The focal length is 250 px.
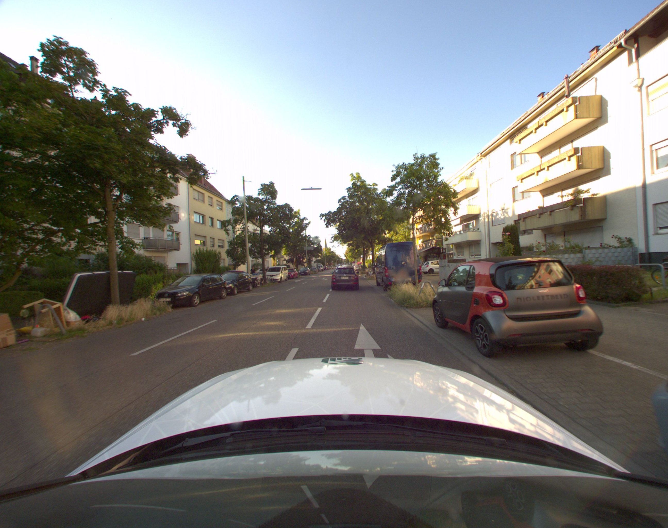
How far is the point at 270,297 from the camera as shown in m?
13.5

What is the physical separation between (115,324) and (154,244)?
1748 cm

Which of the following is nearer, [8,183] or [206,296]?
[8,183]

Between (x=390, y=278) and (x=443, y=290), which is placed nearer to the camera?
(x=443, y=290)

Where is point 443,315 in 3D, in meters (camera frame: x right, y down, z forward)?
(2.36, 1.17, 5.64)

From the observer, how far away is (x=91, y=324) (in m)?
7.75

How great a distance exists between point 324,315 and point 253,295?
8831mm

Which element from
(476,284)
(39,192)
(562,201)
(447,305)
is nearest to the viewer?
(476,284)

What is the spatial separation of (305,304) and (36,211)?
9.32m

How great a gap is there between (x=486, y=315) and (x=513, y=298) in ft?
1.51

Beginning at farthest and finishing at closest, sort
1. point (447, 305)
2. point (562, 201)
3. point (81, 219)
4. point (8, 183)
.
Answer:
point (562, 201) → point (81, 219) → point (8, 183) → point (447, 305)

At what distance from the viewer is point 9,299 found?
8.23 m

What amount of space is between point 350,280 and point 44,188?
1249cm

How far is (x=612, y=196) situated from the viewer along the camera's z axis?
528 inches

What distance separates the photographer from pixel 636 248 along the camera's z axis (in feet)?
40.6

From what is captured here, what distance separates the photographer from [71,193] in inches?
360

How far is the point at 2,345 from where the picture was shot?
5852 mm

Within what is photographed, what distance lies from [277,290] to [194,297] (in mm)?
6687

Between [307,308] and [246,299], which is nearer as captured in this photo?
[307,308]

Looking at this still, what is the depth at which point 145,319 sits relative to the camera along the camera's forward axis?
8.87 metres

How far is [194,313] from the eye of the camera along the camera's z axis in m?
9.71

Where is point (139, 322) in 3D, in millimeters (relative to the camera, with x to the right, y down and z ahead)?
(-6805, 2014, 8515)

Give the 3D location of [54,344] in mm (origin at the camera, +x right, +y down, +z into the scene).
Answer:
(-7098, 2011, 6240)
